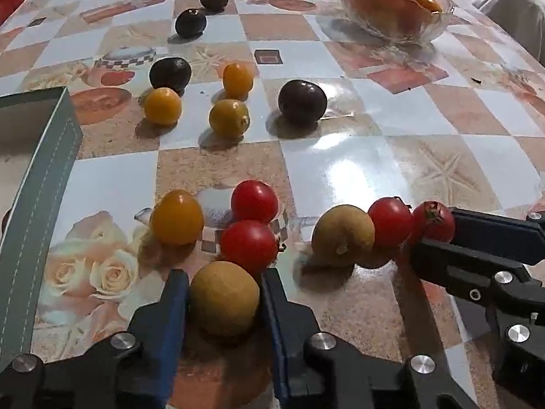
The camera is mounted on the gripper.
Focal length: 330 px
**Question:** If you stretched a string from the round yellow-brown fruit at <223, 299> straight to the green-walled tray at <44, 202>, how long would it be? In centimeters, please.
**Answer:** about 8.8 cm

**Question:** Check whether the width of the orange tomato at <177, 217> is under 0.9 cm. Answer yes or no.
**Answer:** no

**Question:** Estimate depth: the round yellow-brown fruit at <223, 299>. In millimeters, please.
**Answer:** about 104 mm

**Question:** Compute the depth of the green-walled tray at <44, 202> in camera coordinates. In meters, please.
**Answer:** about 0.129 m

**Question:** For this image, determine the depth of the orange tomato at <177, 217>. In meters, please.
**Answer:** about 0.128 m

